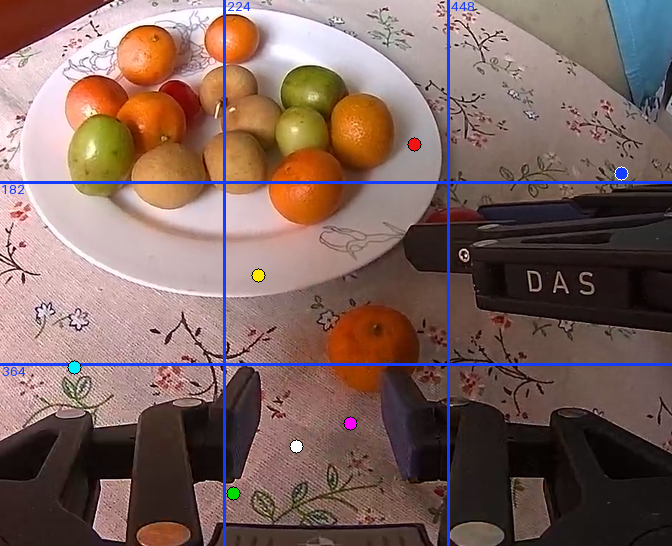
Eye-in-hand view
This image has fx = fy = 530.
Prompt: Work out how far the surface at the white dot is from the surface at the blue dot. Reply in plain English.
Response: It comes to 25.0 centimetres.

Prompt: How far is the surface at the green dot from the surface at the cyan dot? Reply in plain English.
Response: Approximately 7.3 centimetres.

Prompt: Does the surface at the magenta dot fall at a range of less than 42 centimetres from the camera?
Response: Yes.

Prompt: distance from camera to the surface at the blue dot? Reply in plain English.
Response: It's about 29.0 centimetres away.

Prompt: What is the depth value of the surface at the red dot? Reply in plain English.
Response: About 25.4 centimetres from the camera.

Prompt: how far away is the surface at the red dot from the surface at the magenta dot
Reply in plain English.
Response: About 13.9 centimetres.

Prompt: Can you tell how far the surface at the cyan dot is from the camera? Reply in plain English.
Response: Roughly 17.5 centimetres from the viewpoint.

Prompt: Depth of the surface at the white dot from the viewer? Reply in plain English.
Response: 17.7 centimetres from the camera.

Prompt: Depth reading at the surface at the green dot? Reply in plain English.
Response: 16.4 centimetres from the camera.

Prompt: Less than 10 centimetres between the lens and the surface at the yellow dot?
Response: No.

